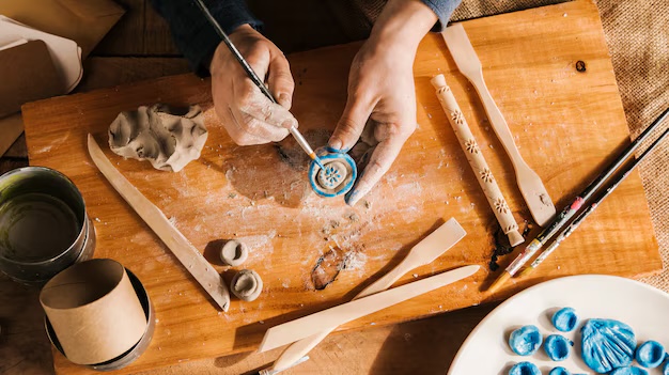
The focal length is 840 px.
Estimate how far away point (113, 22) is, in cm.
82.4
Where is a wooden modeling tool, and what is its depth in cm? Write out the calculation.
Pixel: (358, 308)
Endpoints: (260, 344), (480, 267)
Span in the image = √((480 - 260)² + (344 - 267)²) = 233 px
Physical span ≈ 19.3 cm
Distance = focal length · physical span / span in the image = 840 · 19.3 / 233 = 69.6 cm
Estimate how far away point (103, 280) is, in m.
0.651
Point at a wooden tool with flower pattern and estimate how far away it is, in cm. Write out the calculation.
Pixel: (477, 161)
Endpoints: (436, 76), (517, 243)
Span in the image = √((517 - 436)² + (243 - 76)²) = 186 px
Physical span ≈ 15.8 cm
Distance = focal length · physical span / span in the image = 840 · 15.8 / 186 = 71.4 cm
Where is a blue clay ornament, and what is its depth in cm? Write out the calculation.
Pixel: (332, 173)
Endpoints: (311, 185), (355, 162)
Span in the image = √((355 - 311)² + (185 - 162)²) = 50 px
Physical span ≈ 4.1 cm
Distance = focal length · physical span / span in the image = 840 · 4.1 / 50 = 68.9 cm
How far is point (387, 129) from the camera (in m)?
0.695
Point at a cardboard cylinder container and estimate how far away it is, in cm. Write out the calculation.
Pixel: (94, 311)
Endpoints: (69, 267), (119, 355)
Span in the image = √((119 - 69)² + (355 - 267)²) = 101 px
Physical span ≈ 7.5 cm
Distance = focal length · physical span / span in the image = 840 · 7.5 / 101 = 62.4 cm
